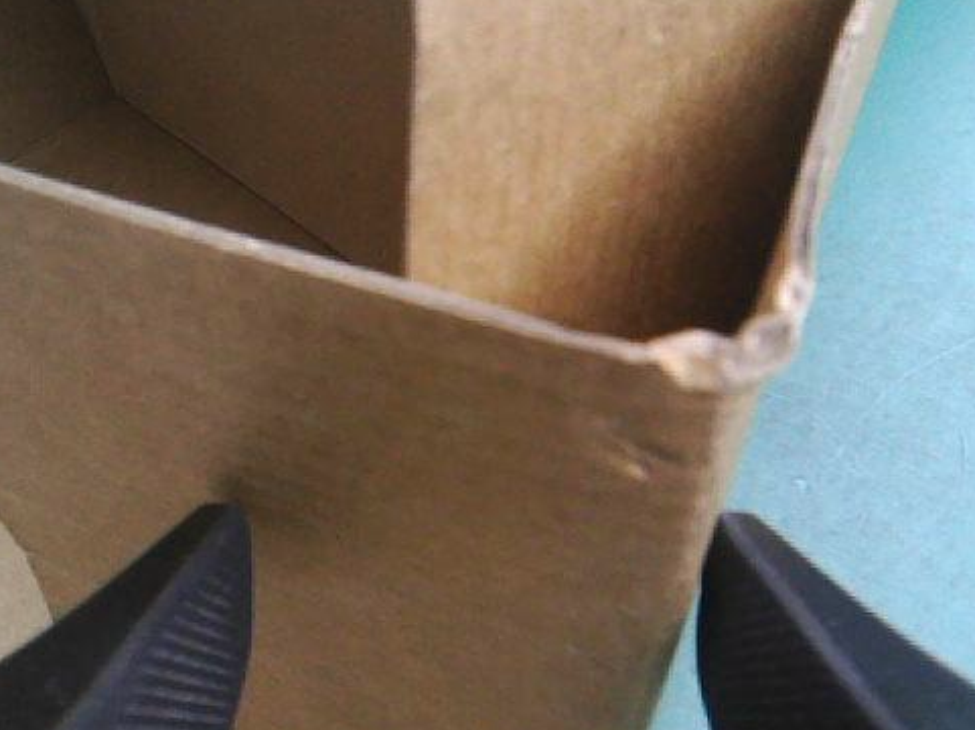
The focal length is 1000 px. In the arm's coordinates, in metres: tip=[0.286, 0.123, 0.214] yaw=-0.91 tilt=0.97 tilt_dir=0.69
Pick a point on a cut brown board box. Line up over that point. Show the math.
Cut brown board box: at (481, 485)
Where the gripper would land: (474, 579)
Error right in the picture ~ 0.001 m
Error up in the picture ~ 0.002 m
Picture right, in the arm's axes = (cos(yaw), sin(yaw)) = (cos(-0.91), sin(-0.91)) = (0.614, -0.790)
Picture up, in the arm's axes = (-sin(yaw), cos(yaw)) = (0.790, 0.614)
Move = error right * picture right + error up * picture up = 0.001 * (0.614, -0.790) + 0.002 * (0.790, 0.614) = (0.002, 0.000) m
Target = tip + move = (0.286, 0.123) + (0.002, 0.000) = (0.288, 0.123) m
Length of the move = sqrt(0.002**2 + 0.000**2) = 0.002 m
Lined up before moving (within 0.02 m)? 0.002 < 0.02, so yes
